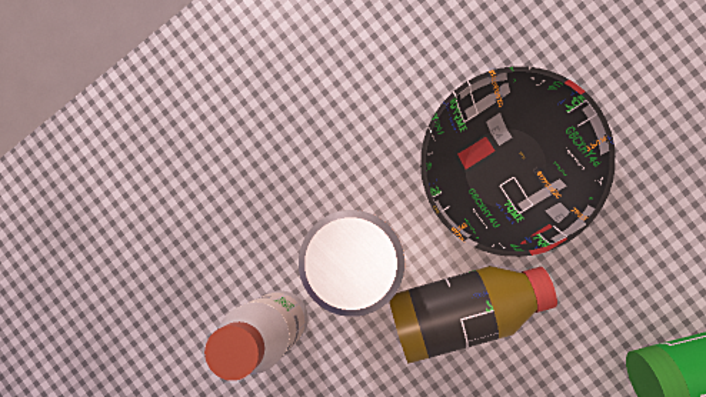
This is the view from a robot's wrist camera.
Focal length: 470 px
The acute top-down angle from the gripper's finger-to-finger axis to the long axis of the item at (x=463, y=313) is 17 degrees.
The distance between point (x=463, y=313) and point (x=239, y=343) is 14.4 centimeters.
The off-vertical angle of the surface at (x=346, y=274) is 90 degrees.
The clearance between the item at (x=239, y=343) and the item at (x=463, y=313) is 6.5 centimeters.
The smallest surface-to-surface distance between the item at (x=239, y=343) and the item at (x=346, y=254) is 3.5 centimeters.
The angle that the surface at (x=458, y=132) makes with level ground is 38 degrees.
